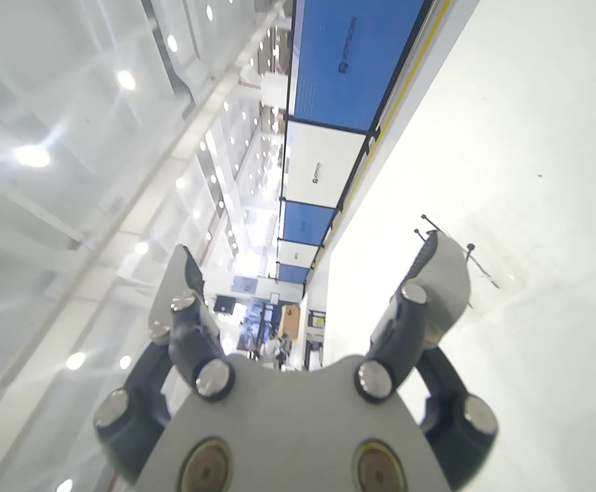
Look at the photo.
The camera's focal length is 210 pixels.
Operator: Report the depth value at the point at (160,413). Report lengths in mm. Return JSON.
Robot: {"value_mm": 67}
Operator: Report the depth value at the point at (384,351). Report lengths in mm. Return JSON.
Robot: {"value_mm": 63}
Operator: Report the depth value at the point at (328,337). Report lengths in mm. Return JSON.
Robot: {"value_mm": 831}
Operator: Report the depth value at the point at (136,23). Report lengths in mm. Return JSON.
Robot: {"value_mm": 2676}
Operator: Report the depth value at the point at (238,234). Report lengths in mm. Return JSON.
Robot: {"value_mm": 5329}
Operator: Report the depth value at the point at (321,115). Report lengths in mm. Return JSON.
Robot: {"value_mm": 1898}
